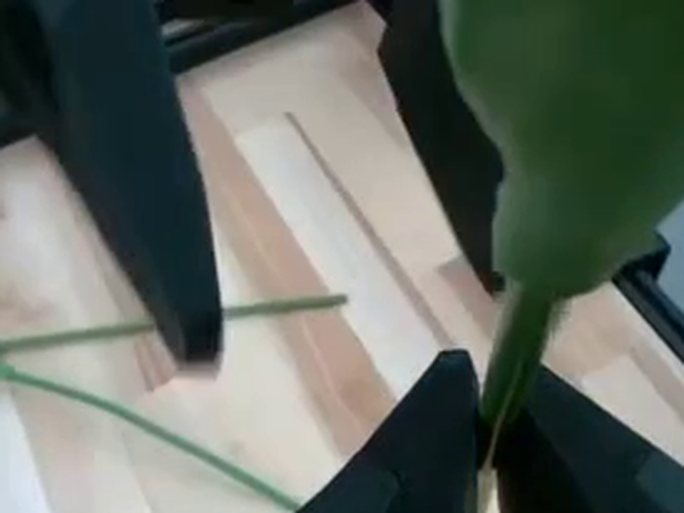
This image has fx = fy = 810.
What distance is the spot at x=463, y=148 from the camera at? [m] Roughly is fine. About 0.11 m.
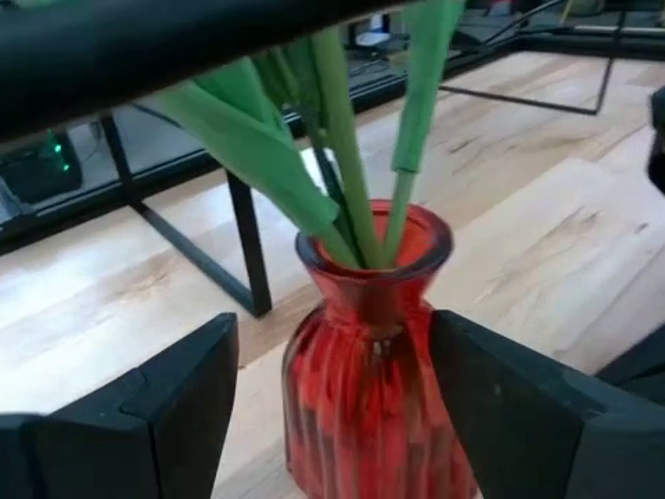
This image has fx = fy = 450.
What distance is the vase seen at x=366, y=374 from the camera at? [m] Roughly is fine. About 0.12 m.
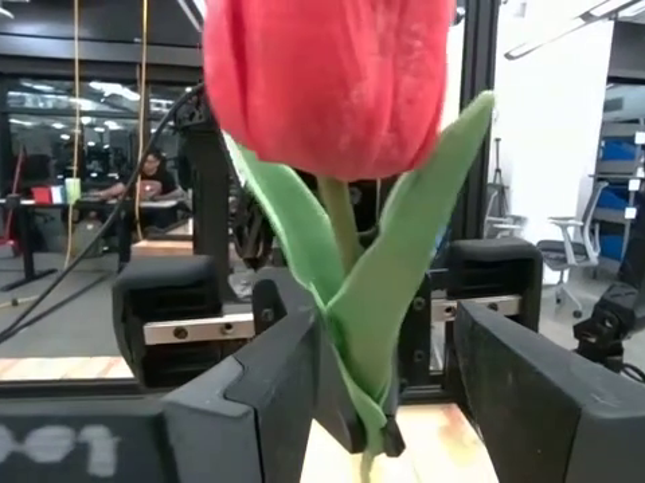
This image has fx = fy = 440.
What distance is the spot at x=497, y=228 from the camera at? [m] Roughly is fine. About 3.99 m.
